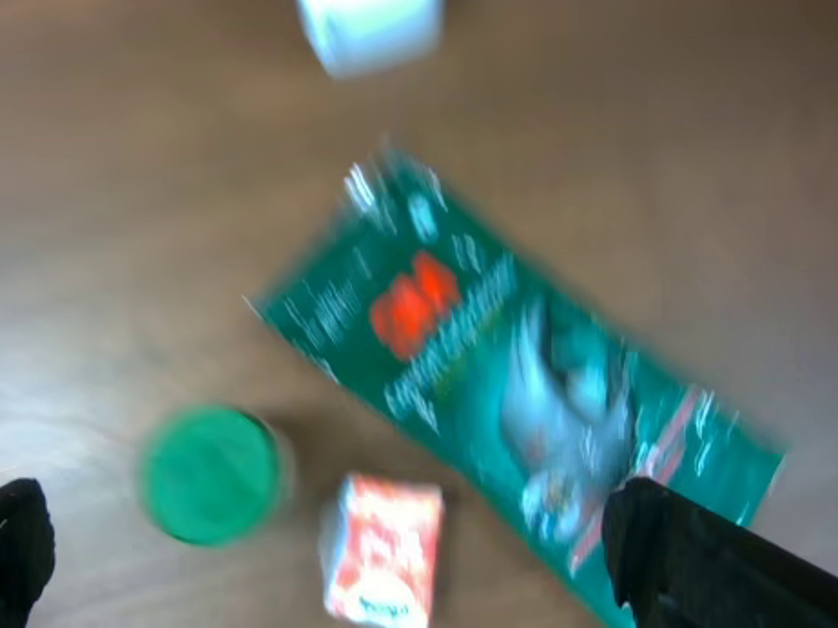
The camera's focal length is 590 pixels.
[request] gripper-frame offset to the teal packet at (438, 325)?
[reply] right by 5.8 cm; down by 9.1 cm; forward by 23.2 cm
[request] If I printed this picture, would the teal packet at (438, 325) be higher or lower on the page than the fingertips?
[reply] higher
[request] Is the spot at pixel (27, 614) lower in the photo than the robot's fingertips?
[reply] yes
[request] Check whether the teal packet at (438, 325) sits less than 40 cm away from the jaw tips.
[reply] yes
